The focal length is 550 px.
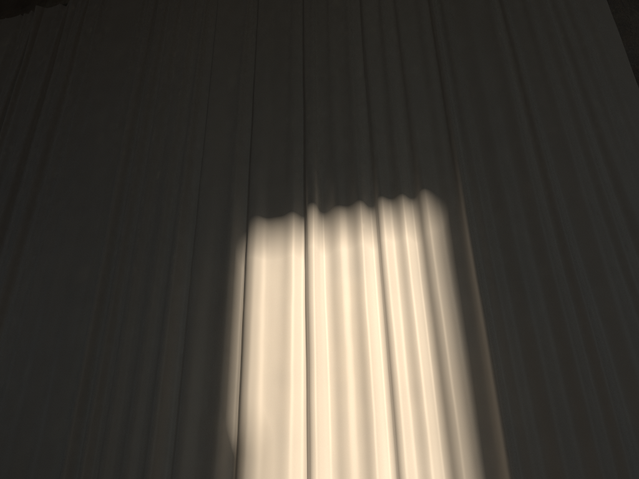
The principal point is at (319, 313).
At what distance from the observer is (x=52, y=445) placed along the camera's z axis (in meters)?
4.74

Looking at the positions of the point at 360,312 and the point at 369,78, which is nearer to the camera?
the point at 360,312

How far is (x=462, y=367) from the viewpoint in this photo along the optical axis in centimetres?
415

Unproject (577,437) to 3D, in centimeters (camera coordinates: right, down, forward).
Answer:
(176, 85, 374)

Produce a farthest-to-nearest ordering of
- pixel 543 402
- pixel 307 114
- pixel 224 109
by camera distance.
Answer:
pixel 224 109 > pixel 307 114 > pixel 543 402

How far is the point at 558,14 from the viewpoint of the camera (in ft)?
17.5

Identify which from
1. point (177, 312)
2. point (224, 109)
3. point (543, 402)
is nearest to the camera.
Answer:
point (543, 402)

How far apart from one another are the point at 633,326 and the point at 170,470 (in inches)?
146

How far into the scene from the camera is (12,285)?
18.6 feet

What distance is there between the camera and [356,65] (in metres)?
5.76

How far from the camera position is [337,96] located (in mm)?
5622

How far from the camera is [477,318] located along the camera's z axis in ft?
14.0

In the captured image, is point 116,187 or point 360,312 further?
point 116,187

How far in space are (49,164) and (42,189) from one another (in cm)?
36

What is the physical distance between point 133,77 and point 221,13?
4.35ft

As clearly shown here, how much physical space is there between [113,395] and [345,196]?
2729 mm

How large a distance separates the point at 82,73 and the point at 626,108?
20.3 feet

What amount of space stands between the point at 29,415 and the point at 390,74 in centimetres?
474

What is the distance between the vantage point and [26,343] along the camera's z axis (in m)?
5.30

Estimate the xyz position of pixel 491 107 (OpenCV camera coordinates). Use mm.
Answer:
(1589, -1906, 5070)

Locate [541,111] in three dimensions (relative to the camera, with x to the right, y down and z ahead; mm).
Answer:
(2012, -1830, 4959)

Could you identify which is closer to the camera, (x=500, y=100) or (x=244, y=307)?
(x=244, y=307)

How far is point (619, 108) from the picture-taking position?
476 centimetres
